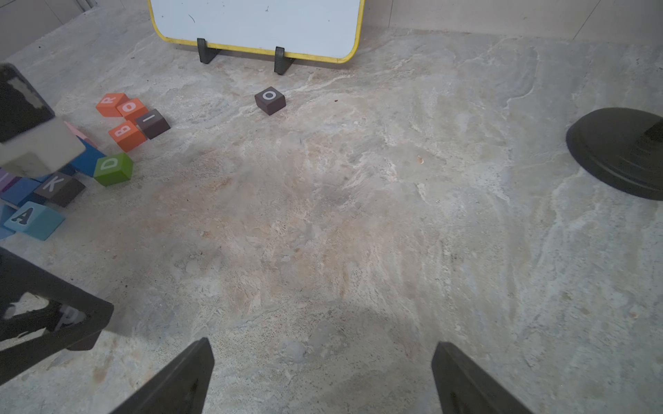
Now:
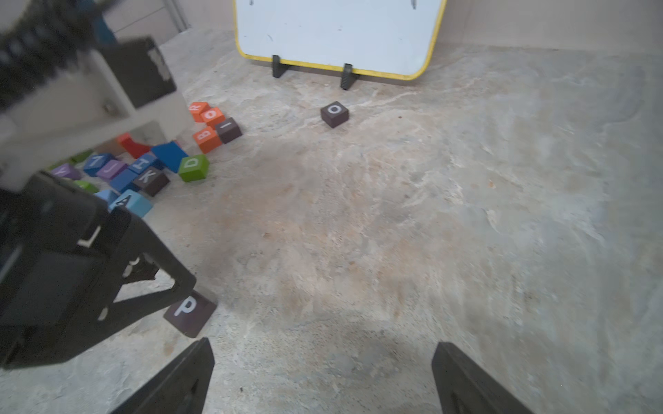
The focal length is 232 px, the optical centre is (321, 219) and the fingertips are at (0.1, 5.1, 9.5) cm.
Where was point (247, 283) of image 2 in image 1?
[188, 288]
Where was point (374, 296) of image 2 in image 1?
[320, 279]
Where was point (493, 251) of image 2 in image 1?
[424, 221]
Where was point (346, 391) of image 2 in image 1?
[298, 375]
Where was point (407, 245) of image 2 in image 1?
[349, 225]
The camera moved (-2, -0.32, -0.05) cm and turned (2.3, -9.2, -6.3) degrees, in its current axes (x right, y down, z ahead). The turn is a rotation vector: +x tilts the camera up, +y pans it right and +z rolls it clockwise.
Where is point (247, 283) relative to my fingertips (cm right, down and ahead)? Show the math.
Match in image 1: (188, 288)
Lens distortion: small
Without the rotation = (188, 288) rotated by (-2.3, 9.2, 6.3) degrees = (226, 280)
Shift in x = 226 - 247 = -21 px
Pixels from centre = 226 - 321 = -95 px
Depth = (focal length * move right - pixels from centre * move ahead) / shift = (232 * (-2) - (-95) * (-0.05)) / (-21) = (-464 - 4.75) / (-21) = -468.75 / (-21) = 22.3 cm
Right of the camera: about -7.1 cm
Down from the camera: about 5.8 cm
From the fingertips = (right, down, depth) - fingertips = (-7.1, 5.8, 22.3) - (0.1, 5.1, 9.5) = (-7.2, 0.7, 12.8) cm
Between the fingers? no
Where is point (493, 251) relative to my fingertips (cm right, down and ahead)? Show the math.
Match in image 1: (424, 221)
Lens distortion: small
Without the rotation = (424, 221) rotated by (-2.3, 9.2, 6.3) degrees = (471, 245)
Shift in x = 471 - 493 = -22 px
Pixels from centre = 471 - 321 = 150 px
Depth = (focal length * move right - pixels from centre * move ahead) / shift = (232 * (-2) - 150 * (-0.05)) / (-22) = (-464 - (-7.5)) / (-22) = -456.5 / (-22) = 20.8 cm
Right of the camera: about 15.5 cm
Down from the camera: about 2.7 cm
From the fingertips = (right, down, depth) - fingertips = (15.5, 2.7, 20.8) - (0.1, 5.1, 9.5) = (15.4, -2.4, 11.3) cm
Between the fingers? no
